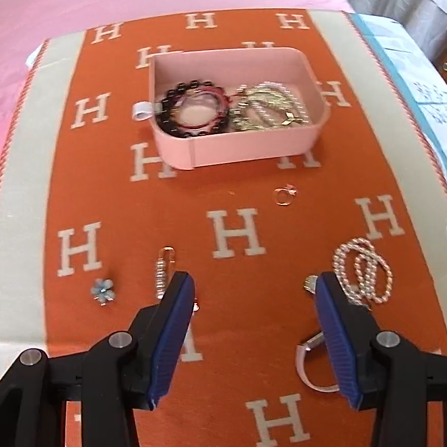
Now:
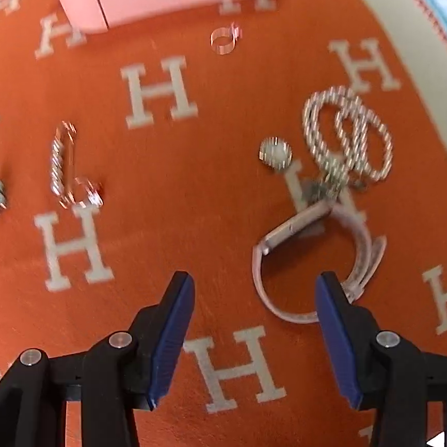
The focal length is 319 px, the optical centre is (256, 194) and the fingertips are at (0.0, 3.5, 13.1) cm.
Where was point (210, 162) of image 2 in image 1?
[272, 288]
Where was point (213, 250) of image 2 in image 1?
[272, 346]
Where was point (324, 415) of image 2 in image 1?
out of view
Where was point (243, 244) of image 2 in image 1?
[291, 343]
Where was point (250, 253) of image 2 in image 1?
[295, 349]
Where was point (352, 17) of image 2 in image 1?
[374, 173]
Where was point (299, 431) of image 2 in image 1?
out of view
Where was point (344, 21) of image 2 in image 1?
[368, 176]
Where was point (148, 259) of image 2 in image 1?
[229, 350]
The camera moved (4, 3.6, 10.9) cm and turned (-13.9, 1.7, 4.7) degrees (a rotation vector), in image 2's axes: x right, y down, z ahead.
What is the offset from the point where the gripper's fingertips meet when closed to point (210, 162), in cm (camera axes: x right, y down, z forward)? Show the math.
In image 1: (272, 288)
Lens distortion: small
Without the rotation = (272, 288) rotated by (13.9, -1.7, -4.7) degrees = (266, 207)
Disparity in x = 266 − 210 = 56 px
Pixels from centre = 266 − 256 = 10 px
Depth = (focal length × move right − pixels from centre × move ahead) / disparity = (319 × 4 − 10 × 10.9) / 56 = (1276 − 109) / 56 = 1167 / 56 = 20.8 cm
Right of the camera = (x − centre x) × depth / focal length = (210 − 256) × 20.8 / 319 = -3.0 cm
Down from the camera = (y − centre y) × depth / focal length = (162 − 194) × 20.8 / 319 = -2.1 cm
Offset = (right, down, depth) − fingertips = (-3.0, -2.1, 20.8) − (0.0, 3.5, 13.1) = (-3.0, -5.6, 7.7) cm
Is that point where the fingertips would close? no
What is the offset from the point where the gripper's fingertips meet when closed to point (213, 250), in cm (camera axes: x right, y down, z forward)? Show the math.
In image 1: (272, 346)
Lens distortion: too large to triangulate
Estimated depth ≈ 18.8 cm
Right of the camera = (x − centre x) × depth / focal length = (213 − 256) × 18.8 / 319 = -2.5 cm
Down from the camera = (y − centre y) × depth / focal length = (250 − 194) × 18.8 / 319 = 3.3 cm
Offset = (right, down, depth) − fingertips = (-2.5, 3.3, 18.8) − (0.0, 3.5, 13.1) = (-2.5, -0.2, 5.7) cm
Is that point where the fingertips would close? no
